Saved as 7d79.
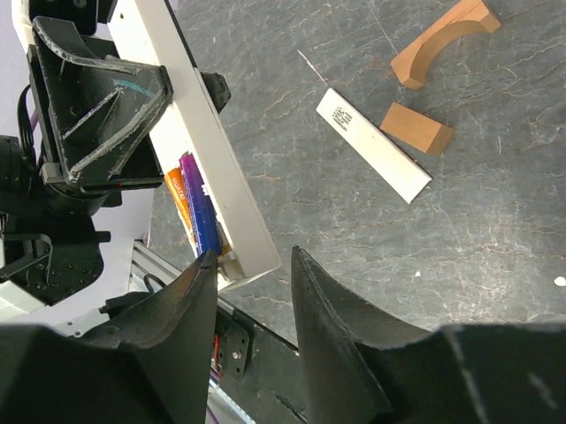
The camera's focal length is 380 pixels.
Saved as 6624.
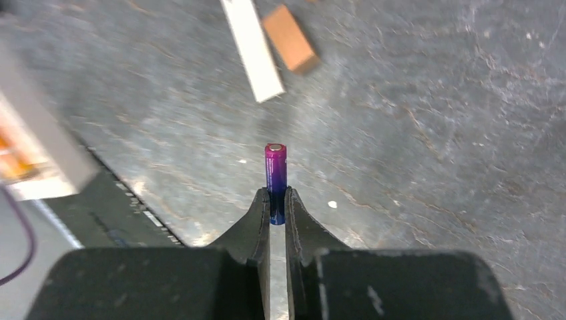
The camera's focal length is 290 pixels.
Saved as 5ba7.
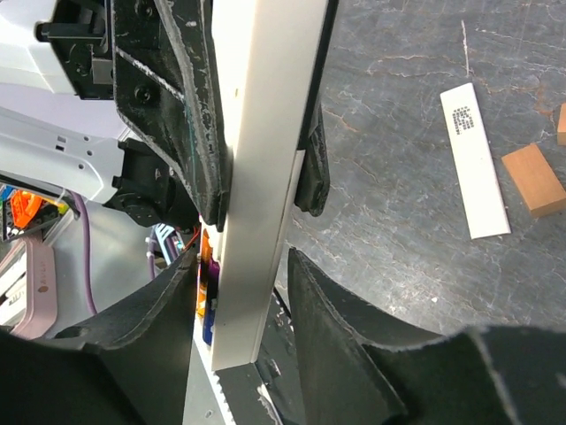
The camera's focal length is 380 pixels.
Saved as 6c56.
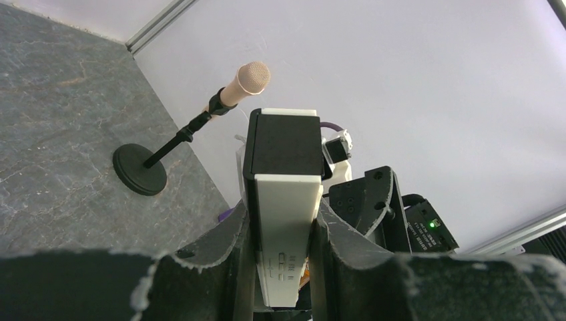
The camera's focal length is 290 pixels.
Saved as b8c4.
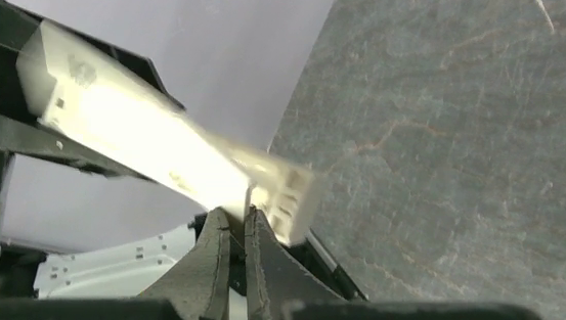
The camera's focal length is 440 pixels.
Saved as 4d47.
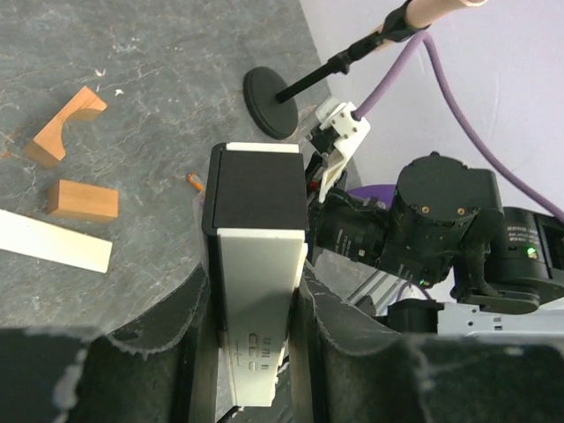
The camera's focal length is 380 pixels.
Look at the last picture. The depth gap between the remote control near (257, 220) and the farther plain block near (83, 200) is 21.6 cm.
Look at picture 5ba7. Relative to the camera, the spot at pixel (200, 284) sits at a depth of 13.9 cm.
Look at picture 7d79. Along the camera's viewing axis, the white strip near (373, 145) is 36.6 cm out.
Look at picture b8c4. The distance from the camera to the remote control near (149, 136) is 19.2 cm.
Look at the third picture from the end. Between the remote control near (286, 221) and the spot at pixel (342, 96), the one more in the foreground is the remote control near (286, 221).
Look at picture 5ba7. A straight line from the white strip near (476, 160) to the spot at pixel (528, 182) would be 5.3 cm long.
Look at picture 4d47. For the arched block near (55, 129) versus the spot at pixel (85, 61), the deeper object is the spot at pixel (85, 61).
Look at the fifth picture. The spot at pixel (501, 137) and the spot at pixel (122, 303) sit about 40.3 cm from each other.
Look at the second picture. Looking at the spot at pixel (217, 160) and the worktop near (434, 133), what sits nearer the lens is the worktop near (434, 133).
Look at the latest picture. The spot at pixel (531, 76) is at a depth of 66.0 cm.
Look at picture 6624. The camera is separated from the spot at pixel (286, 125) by 27.4 cm.
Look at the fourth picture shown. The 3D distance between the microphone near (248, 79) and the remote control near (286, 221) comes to 36.8 cm.
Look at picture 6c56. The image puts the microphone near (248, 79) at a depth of 43.2 cm.
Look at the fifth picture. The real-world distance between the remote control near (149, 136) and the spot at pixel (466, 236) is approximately 29.7 cm.
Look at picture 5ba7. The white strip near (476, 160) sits 35.6 cm from the camera.
